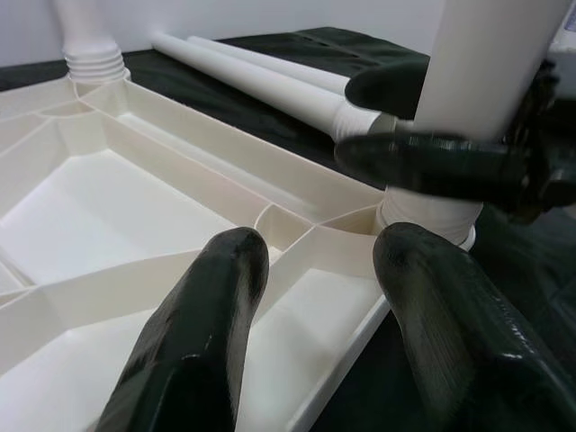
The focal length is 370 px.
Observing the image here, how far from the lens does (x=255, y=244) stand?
90 mm

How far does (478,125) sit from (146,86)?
385 millimetres

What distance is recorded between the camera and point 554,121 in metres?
0.131

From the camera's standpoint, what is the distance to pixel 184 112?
1.009ft

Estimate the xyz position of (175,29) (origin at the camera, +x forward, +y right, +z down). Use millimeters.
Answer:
(521, -165, -267)

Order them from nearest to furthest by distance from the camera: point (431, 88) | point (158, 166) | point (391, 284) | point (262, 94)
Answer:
point (391, 284)
point (431, 88)
point (158, 166)
point (262, 94)

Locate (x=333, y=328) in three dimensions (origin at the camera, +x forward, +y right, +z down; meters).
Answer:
(0.173, 0.020, 0.054)

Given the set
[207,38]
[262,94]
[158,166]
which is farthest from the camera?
[207,38]

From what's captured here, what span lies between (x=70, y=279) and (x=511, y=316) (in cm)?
16.5

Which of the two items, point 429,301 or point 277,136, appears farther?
point 277,136

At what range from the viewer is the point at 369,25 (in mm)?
832

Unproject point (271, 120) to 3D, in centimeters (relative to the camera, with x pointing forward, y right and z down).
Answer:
(38.4, -2.1, -10.0)

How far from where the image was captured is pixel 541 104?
132mm

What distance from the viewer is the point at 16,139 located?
26.4 cm

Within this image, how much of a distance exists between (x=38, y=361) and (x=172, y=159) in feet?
0.490

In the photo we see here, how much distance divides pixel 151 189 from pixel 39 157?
0.083 m

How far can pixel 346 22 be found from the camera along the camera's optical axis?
2.624ft

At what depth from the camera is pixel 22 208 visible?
0.238 m

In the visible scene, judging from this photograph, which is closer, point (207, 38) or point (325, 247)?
point (325, 247)

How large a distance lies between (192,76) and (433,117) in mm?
393

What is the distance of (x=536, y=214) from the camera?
0.469 feet

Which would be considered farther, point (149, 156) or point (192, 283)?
point (149, 156)

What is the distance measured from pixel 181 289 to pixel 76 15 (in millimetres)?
358
